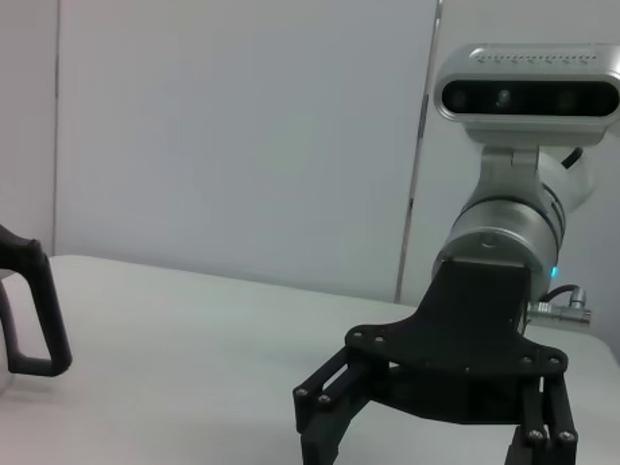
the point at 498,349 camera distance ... 349 mm
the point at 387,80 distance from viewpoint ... 836 mm
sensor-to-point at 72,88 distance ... 900 mm
